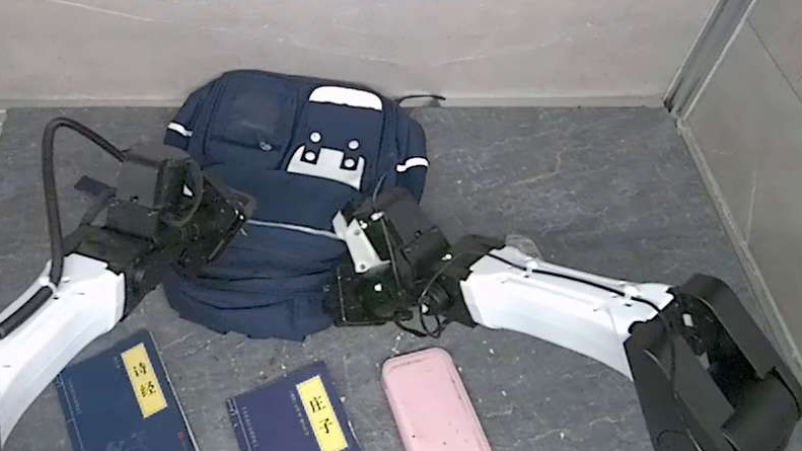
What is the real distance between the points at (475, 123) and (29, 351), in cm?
86.9
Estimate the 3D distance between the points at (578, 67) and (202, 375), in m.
0.781
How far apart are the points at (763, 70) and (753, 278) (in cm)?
30.2
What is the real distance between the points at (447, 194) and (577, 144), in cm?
24.5
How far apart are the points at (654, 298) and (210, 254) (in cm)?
44.1
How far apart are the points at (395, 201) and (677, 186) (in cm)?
62.5
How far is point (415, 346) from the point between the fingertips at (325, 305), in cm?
13.3
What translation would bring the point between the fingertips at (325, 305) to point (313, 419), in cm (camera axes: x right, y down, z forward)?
-1.7, 12.5, -5.1
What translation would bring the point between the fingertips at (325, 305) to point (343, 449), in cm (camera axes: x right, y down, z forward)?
1.7, 15.2, -7.6
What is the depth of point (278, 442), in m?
0.868
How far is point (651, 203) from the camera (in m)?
1.115
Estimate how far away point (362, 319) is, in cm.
82.7
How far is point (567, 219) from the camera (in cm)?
108.7
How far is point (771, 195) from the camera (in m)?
1.082
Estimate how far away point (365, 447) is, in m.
0.872
